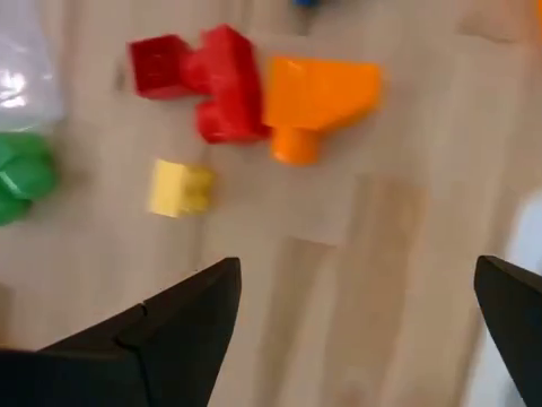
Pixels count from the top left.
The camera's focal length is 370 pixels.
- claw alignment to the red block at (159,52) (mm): 113 to the left / 68 up
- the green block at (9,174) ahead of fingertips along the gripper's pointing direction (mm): 131
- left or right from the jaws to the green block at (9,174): left
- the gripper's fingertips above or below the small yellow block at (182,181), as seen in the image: below
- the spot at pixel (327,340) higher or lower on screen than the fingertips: lower
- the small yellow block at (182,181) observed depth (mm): 218
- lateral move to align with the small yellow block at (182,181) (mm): 97 to the left
